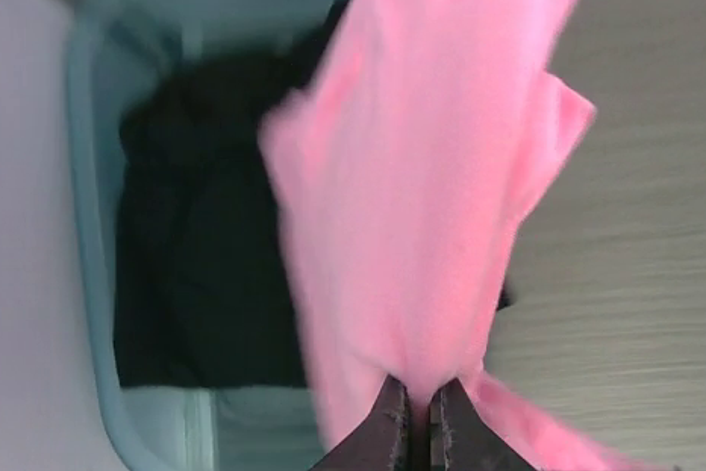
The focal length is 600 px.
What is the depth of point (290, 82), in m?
0.37
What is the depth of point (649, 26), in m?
0.42
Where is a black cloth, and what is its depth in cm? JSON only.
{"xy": [203, 300], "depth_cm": 39.4}
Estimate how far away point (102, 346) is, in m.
0.38
